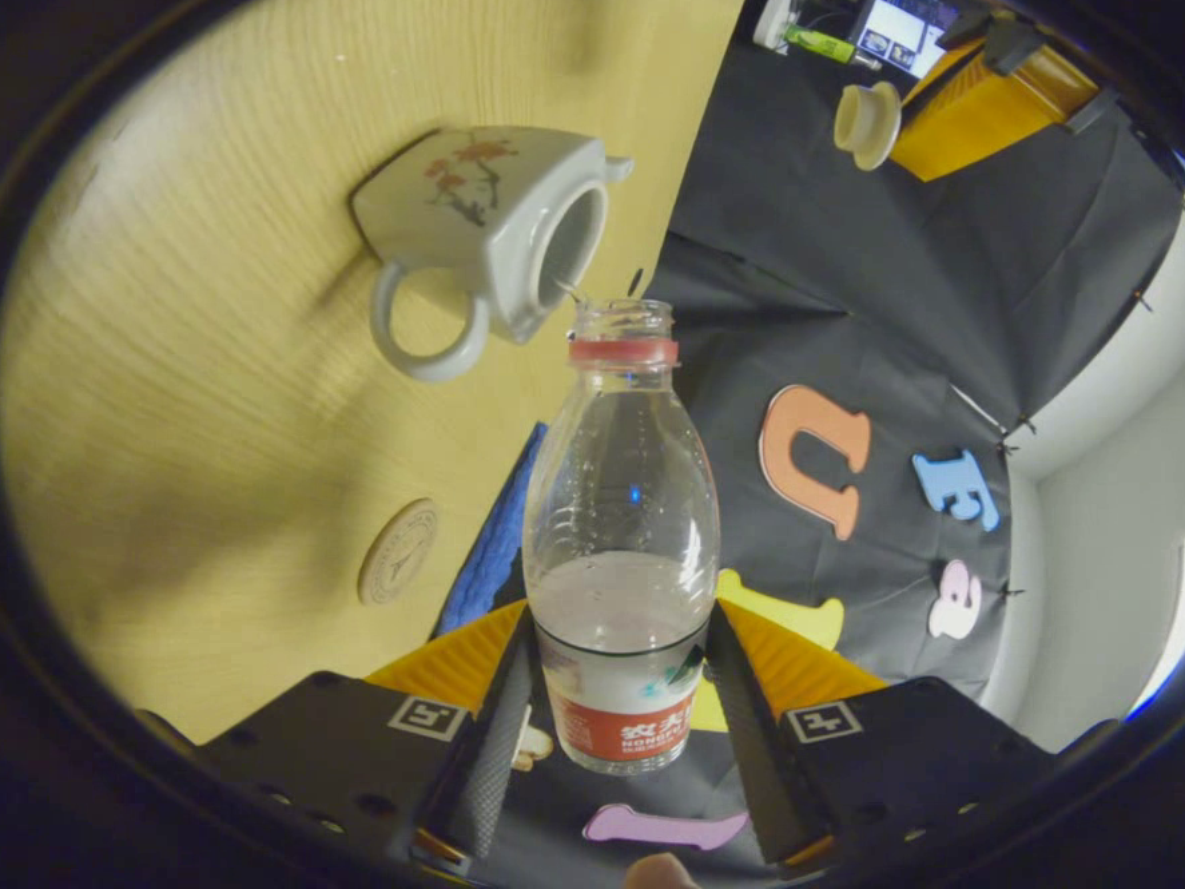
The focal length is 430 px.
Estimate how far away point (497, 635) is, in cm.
11.3
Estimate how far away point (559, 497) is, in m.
0.115
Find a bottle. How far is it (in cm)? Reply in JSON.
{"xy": [623, 526], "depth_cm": 11.1}
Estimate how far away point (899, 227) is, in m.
0.827
